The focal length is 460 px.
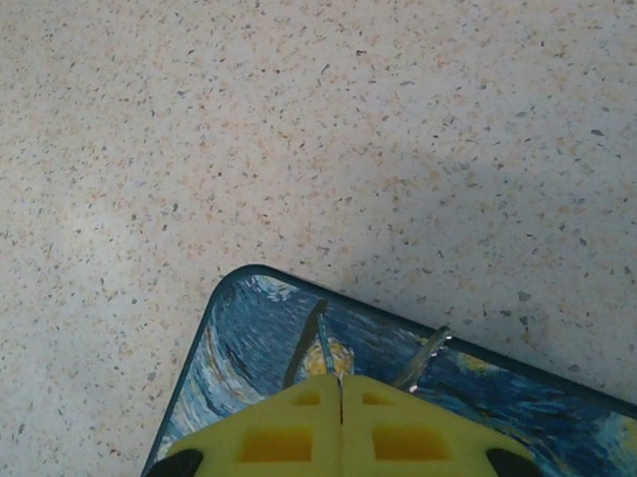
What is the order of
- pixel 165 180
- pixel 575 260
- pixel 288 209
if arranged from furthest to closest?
pixel 165 180 > pixel 288 209 > pixel 575 260

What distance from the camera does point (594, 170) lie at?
0.17m

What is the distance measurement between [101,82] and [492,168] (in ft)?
0.77

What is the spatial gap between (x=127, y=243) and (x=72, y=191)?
2.25 inches

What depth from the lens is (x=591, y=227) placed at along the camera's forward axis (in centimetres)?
16.5

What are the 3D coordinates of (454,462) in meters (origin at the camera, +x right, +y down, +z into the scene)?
(0.018, 0.030, 0.061)

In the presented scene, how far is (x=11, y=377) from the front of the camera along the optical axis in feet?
0.84

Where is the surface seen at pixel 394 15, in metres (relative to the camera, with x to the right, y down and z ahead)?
(0.036, -0.107, 0.216)

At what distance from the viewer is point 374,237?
196 mm

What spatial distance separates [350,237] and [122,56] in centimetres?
19.1

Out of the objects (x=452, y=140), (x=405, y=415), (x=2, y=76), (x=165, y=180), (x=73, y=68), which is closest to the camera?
(x=405, y=415)

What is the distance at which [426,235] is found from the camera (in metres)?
0.19

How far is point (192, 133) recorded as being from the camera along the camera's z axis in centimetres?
24.5

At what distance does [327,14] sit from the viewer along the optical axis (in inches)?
9.07

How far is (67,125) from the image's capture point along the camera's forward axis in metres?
0.28

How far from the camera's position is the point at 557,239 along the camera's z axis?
0.17m

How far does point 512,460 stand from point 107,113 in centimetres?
28.0

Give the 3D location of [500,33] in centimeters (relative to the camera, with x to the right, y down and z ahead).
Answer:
(7.9, -9.0, 19.4)

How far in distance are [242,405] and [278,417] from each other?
0.14m

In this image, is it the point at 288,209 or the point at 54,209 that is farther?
the point at 54,209

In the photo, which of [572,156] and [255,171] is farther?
[255,171]

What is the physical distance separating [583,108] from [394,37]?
90 millimetres

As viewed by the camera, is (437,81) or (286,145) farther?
(286,145)
